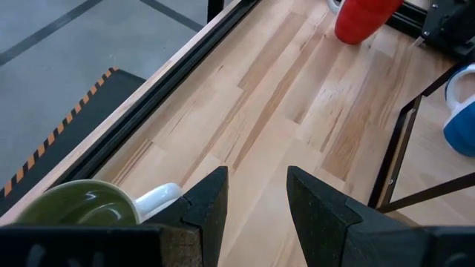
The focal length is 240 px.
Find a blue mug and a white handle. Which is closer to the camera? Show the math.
Blue mug: pixel (459, 127), depth ≈ 30.3 cm
White handle: pixel (164, 195), depth ≈ 21.3 cm
Compare the depths: 21.3 < 30.3
Answer: white handle
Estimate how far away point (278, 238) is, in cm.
28.5
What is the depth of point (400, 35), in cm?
49.0
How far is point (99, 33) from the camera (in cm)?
150.9
